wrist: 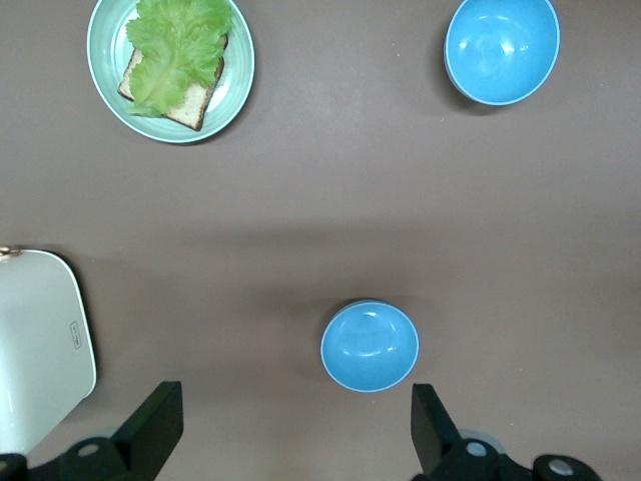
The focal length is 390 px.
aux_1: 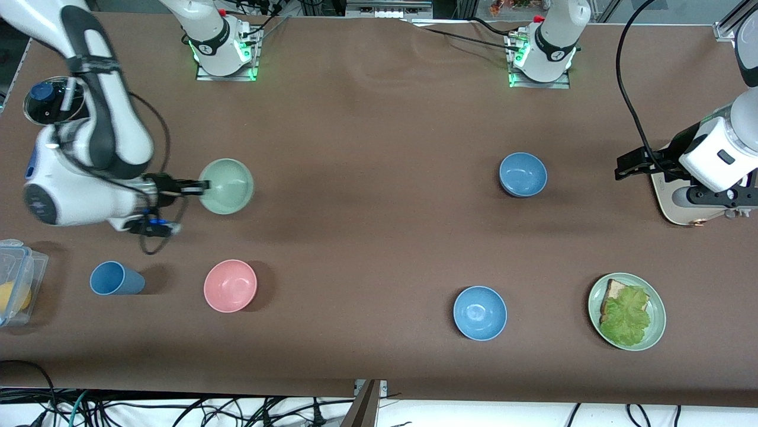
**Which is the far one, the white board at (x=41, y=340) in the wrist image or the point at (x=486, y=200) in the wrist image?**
point at (x=486, y=200) in the wrist image

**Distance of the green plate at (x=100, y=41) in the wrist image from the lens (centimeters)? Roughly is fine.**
46

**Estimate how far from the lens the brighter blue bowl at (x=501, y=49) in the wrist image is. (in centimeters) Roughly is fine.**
49

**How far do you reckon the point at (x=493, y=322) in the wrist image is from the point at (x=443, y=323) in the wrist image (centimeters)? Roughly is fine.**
8

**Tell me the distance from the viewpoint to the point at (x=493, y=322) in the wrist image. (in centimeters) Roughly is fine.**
58

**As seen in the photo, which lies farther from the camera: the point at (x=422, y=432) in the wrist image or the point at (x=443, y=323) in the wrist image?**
point at (x=443, y=323) in the wrist image

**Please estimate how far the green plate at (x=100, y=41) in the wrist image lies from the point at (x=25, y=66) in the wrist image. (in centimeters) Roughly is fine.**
11

